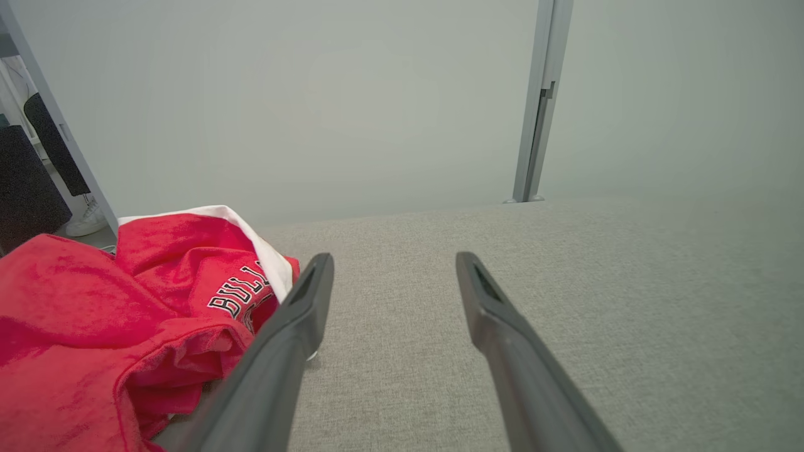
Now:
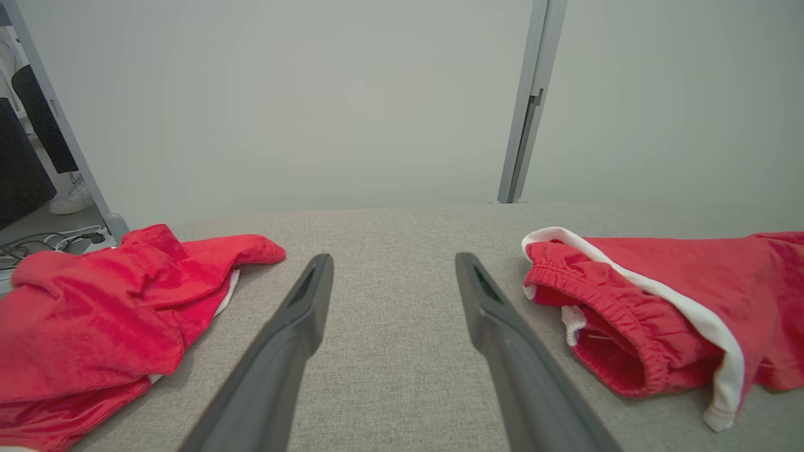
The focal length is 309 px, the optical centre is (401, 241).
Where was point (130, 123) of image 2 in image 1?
[139, 143]
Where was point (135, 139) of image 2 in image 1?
[144, 158]
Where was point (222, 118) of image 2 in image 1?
[228, 132]
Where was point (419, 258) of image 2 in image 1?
[441, 267]
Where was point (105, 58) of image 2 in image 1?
[110, 79]
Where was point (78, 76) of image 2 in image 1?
[84, 98]
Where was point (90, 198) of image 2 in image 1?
[103, 218]
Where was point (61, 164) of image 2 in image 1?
[75, 186]
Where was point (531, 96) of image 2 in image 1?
[543, 90]
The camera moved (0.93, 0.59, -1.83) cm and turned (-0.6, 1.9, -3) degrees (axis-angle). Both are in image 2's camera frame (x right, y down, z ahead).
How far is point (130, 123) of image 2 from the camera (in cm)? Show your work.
Match in image 1: (139, 143)
Lens distortion: too large to triangulate
Depth ≈ 62.7 cm
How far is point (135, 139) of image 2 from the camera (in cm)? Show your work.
Match in image 1: (144, 158)
Lens distortion: too large to triangulate
Depth ≈ 64.5 cm
